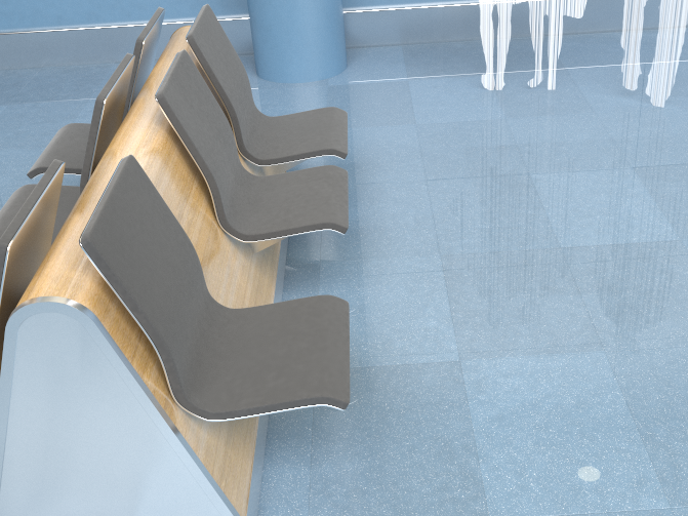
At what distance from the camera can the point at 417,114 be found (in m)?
5.12

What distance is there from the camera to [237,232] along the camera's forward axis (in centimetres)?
314

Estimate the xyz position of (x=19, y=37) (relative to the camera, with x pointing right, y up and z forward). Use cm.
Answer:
(-217, 148, 630)

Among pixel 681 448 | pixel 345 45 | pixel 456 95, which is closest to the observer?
pixel 681 448

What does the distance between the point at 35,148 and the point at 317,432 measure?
3.01m

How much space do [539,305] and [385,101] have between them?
7.72ft

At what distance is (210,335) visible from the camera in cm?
256

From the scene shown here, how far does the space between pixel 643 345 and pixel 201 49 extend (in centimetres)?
195

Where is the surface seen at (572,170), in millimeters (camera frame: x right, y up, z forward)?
(1092, 416, 4322)

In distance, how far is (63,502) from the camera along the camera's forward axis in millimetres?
2338

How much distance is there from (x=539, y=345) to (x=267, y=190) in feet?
3.82

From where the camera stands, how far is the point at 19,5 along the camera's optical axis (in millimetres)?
6226

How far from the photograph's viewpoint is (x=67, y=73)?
624 centimetres

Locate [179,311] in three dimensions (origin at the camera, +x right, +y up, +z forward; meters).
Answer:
(-0.42, -0.14, 2.36)

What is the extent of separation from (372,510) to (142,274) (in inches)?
35.5

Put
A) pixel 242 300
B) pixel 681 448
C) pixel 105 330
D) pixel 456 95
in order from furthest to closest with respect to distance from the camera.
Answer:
pixel 456 95 > pixel 242 300 > pixel 681 448 > pixel 105 330

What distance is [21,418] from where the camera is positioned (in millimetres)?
2202

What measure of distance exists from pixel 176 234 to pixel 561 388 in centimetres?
130

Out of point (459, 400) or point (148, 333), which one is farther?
point (459, 400)

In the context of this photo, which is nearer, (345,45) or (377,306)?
(377,306)

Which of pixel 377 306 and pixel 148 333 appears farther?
pixel 377 306

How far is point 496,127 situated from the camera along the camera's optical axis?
16.0 feet

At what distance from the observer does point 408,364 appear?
3057 mm
